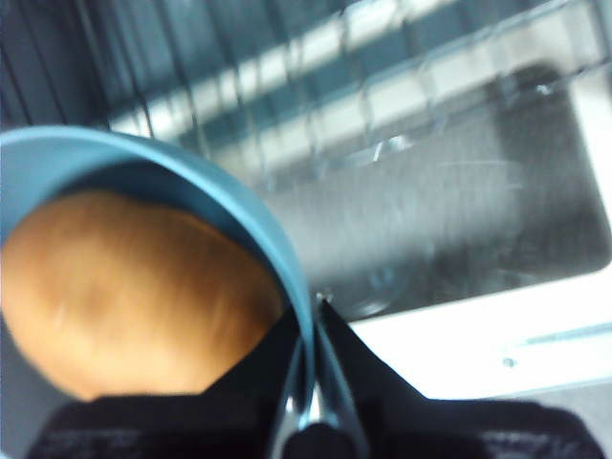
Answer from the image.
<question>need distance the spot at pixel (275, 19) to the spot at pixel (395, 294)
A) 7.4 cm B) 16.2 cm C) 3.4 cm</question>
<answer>B) 16.2 cm</answer>
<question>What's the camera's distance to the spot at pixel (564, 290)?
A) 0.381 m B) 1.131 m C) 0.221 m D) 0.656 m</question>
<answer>C) 0.221 m</answer>
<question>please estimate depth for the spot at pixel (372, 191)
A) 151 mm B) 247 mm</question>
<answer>B) 247 mm</answer>
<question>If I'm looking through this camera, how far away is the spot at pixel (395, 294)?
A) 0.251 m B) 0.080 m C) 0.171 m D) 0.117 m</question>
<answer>A) 0.251 m</answer>
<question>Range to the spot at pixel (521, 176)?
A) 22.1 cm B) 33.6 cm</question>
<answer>A) 22.1 cm</answer>
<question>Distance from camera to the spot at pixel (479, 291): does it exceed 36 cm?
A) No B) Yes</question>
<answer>A) No</answer>
